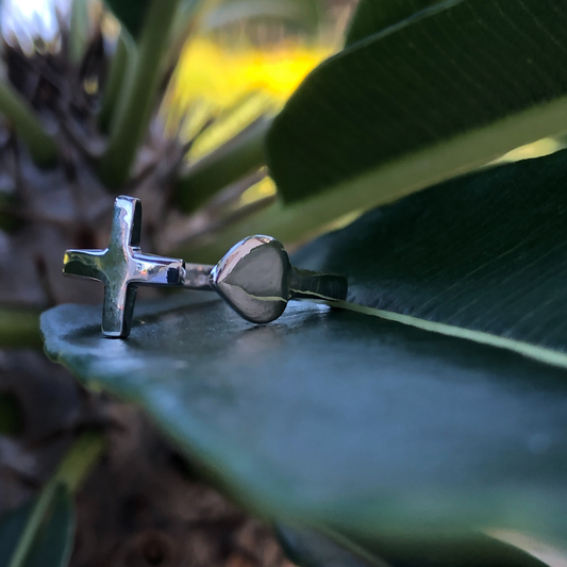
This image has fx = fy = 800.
distance from the heart charm seen at (254, 279) to the sterling silver jewelry seen at (231, 277) (cm):
0.2
the cross charm seen at (123, 267) width (real) (cm):
1.0
length estimate for the sterling silver jewelry seen at (231, 277) (cm):
2.2
the sterling silver jewelry seen at (231, 277) range from camera (cm):
6.1
